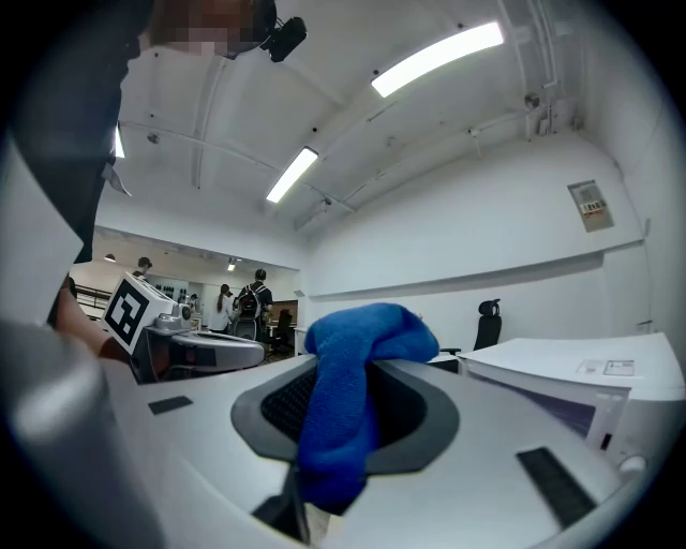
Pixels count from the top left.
Give me the depth of point x=300, y=210. Its depth is about 3.51 metres.
Depth to point x=227, y=246, please. About 2.88 metres from the camera.
What's the distance from my viewpoint to point x=311, y=214? It's about 3.46 metres away.
please estimate depth for point x=326, y=223 Around 3.66 metres.
What's the depth of point x=378, y=296 in this frame? Around 2.50 metres.
How far off is point x=405, y=249 from whoever took this picture? It's about 2.18 metres away.
Does the gap between the lens and point x=342, y=171 exceed 3 metres? (Y/N) N
I'd like to know the distance between point x=326, y=223 and point x=300, y=210. Straight line: 0.67 metres.
